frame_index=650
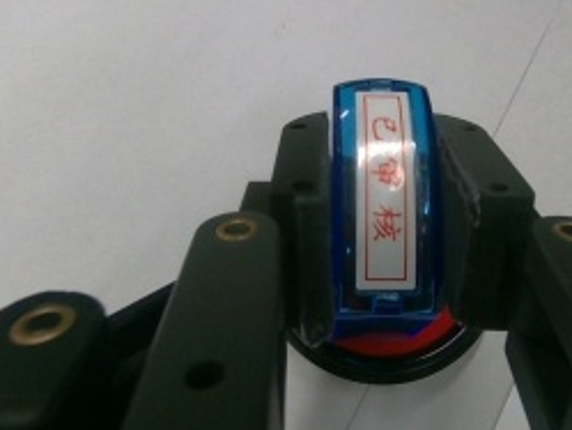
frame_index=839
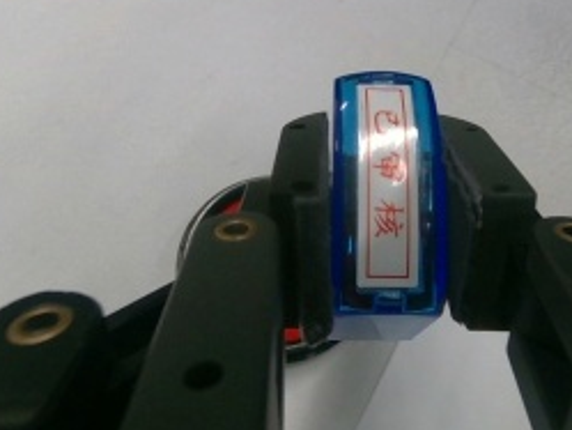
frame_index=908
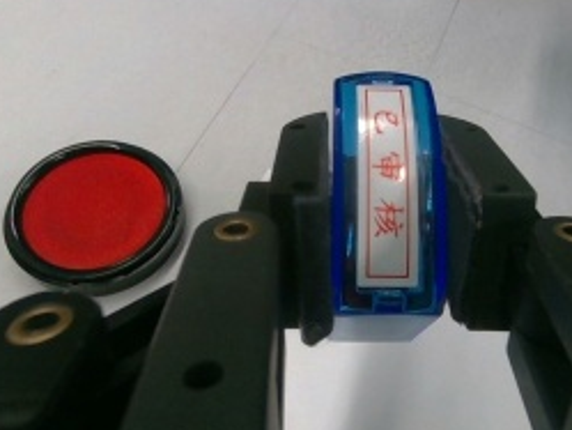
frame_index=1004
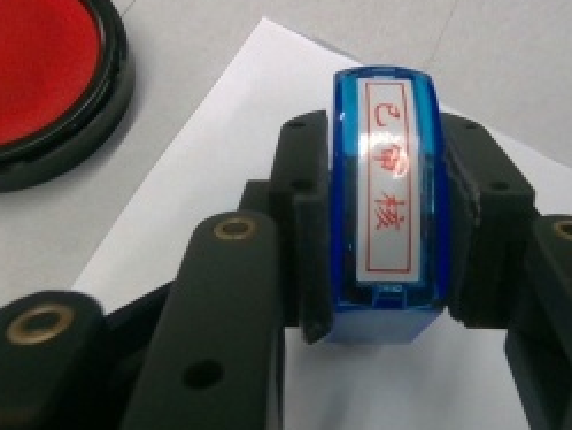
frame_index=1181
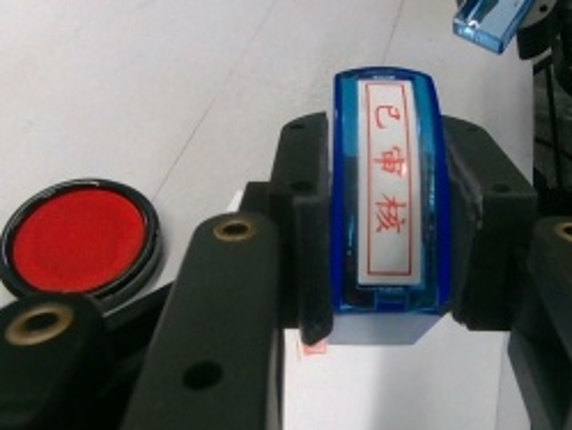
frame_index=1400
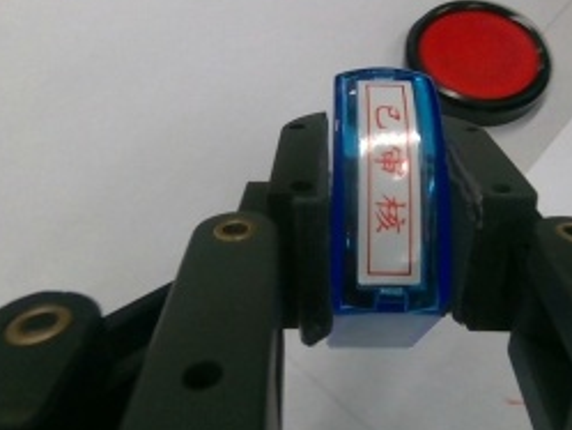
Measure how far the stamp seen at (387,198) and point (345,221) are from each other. Approximately 0.009 m
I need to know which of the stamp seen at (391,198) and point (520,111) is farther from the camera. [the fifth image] Point (520,111)
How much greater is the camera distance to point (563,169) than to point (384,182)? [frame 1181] Approximately 0.981 m
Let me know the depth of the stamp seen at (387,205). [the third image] Approximately 0.096 m
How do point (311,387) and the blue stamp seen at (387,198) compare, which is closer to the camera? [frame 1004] The blue stamp seen at (387,198)
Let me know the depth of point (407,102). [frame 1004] Approximately 0.099 m
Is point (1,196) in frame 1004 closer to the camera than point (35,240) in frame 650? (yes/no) Yes
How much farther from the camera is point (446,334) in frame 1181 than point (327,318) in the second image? 0.130 m
